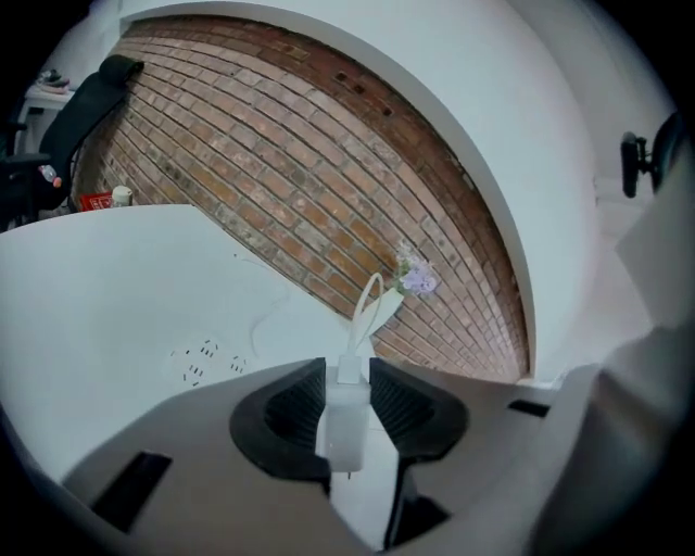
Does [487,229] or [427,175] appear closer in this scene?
[427,175]

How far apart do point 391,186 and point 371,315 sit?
416 mm

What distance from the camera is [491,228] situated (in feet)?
1.827

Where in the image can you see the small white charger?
[344, 427]

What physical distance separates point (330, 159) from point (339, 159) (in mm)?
26

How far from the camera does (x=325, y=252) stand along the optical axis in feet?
1.701

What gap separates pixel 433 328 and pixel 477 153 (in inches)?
27.59

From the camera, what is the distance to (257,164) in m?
0.403

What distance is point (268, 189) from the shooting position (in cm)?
43.3

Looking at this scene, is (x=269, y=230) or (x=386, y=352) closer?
(x=269, y=230)

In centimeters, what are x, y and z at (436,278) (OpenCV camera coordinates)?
(35.1, 0.6, 60.4)

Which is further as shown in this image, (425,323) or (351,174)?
(425,323)

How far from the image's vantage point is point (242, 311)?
292 mm

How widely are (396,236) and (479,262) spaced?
427 millimetres

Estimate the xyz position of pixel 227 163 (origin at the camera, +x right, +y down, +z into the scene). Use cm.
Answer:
(-37.6, -35.7, 38.5)

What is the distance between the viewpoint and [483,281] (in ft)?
2.122

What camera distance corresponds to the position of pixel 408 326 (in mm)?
668

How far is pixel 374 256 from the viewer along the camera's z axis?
541 mm
